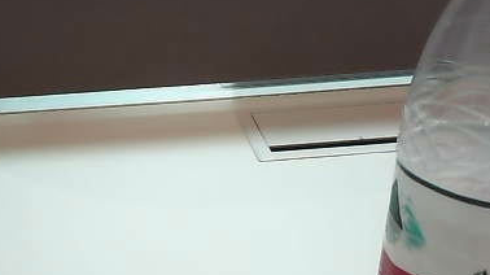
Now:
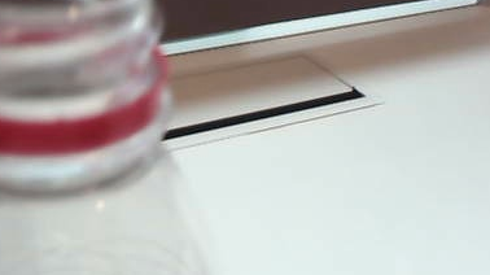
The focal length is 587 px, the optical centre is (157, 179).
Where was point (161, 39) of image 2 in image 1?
hidden
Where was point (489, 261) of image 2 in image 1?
out of view
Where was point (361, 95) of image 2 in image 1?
out of view
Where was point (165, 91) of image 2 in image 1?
hidden
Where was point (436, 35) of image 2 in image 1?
out of view
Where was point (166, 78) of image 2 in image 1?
hidden
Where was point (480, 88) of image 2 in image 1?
out of view
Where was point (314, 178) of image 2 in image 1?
out of view
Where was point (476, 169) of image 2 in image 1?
out of view
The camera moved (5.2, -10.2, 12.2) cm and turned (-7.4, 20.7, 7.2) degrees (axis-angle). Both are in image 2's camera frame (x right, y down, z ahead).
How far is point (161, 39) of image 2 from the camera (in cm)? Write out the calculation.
Same point in image 1: hidden, so can't triangulate
Estimated depth ≈ 56.8 cm
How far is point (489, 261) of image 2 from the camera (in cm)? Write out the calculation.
Same point in image 1: out of view, so can't triangulate
Estimated depth ≈ 36.2 cm
